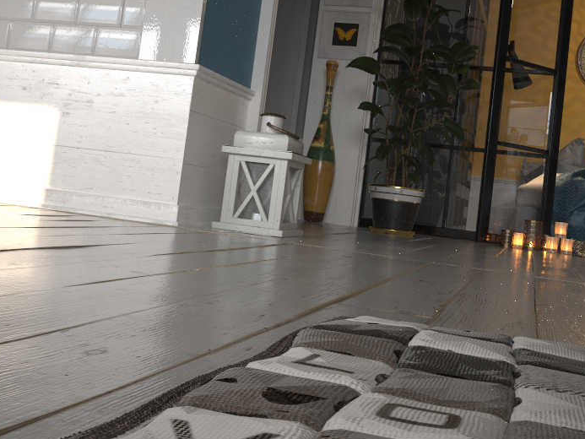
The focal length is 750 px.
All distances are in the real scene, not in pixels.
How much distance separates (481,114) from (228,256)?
3722 mm

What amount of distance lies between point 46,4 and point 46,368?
259 cm

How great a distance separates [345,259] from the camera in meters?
2.12

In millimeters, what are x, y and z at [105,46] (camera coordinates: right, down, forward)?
(-705, -657, 2834)

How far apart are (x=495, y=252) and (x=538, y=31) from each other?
6.30 ft

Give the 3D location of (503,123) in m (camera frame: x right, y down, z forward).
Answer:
(1.37, -0.62, 4.73)

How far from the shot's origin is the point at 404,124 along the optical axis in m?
4.51

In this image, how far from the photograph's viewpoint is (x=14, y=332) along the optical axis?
0.76 m

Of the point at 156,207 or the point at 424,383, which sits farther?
the point at 156,207

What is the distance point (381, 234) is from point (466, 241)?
752mm

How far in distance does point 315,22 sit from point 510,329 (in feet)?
15.7

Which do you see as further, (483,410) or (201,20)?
(201,20)

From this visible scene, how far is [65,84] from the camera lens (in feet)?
9.56

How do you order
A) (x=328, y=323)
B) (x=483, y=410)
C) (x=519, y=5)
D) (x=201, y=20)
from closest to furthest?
(x=483, y=410), (x=328, y=323), (x=201, y=20), (x=519, y=5)

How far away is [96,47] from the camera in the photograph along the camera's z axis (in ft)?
9.34

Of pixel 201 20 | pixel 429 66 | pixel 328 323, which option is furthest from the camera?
pixel 429 66

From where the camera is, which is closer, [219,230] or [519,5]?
[219,230]

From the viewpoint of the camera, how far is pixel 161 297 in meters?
1.06

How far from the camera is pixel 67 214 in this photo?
2.76 metres

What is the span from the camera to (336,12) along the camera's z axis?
5299 millimetres

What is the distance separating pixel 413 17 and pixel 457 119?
2.81 feet

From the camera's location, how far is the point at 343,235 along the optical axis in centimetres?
373

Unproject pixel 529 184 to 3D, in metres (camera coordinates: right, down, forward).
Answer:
(1.58, -0.23, 4.88)
